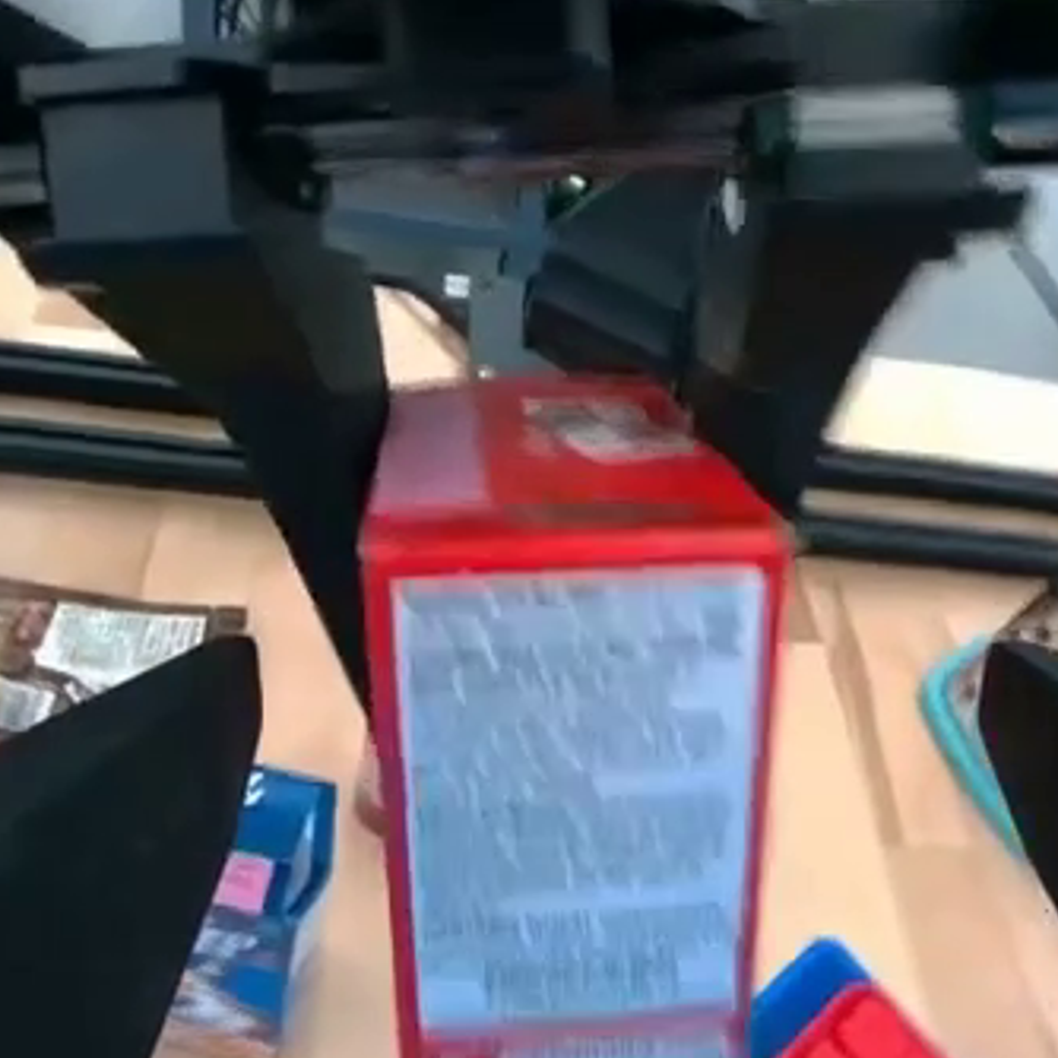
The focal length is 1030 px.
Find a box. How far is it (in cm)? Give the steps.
Pixel: (574, 546)
Opposite edges: (375, 733), (768, 733)
Size in pixels = 768 - 375 = 393 px
Physical size ≈ 4.1 cm
Distance = focal length * physical size / size in pixels = 1030 * 4.1 / 393 = 10.7 cm
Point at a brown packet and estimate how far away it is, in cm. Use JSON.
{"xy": [17, 644], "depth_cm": 40.8}
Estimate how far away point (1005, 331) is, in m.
2.490
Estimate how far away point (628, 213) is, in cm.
42.0
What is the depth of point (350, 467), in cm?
13.1
